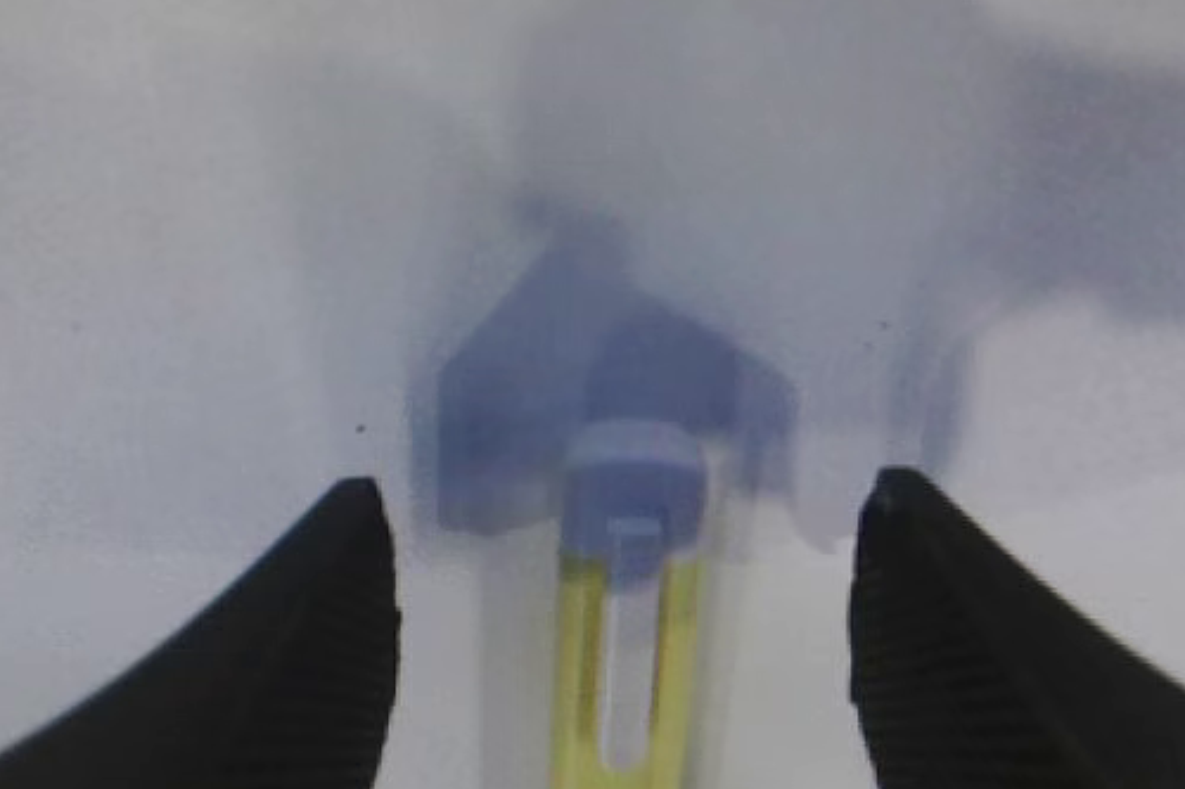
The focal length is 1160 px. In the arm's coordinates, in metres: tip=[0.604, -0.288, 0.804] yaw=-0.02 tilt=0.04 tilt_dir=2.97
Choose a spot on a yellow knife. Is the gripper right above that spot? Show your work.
Yellow knife: pixel (636, 711)
Spot straight below the gripper: (613, 506)
Gap right in the picture ~ 0.002 m
Gap up in the picture ~ -0.022 m
Picture right, in the arm's axes = (cos(yaw), sin(yaw)) = (cos(-0.02), sin(-0.02)) = (1.000, -0.020)
Picture up, in the arm's axes = (-sin(yaw), cos(yaw)) = (0.020, 1.000)
Move = gap right * picture right + gap up * picture up = 0.002 * (1.000, -0.020) + (-0.022) * (0.020, 1.000) = (0.002, -0.022) m
Target = tip + move = (0.604, -0.288) + (0.002, -0.022) = (0.606, -0.310) m
Length of the move = sqrt(0.002**2 + (-0.022)**2) = 0.022 m
Lined up (within 0.02 m)? 0.022 >= 0.02, so no
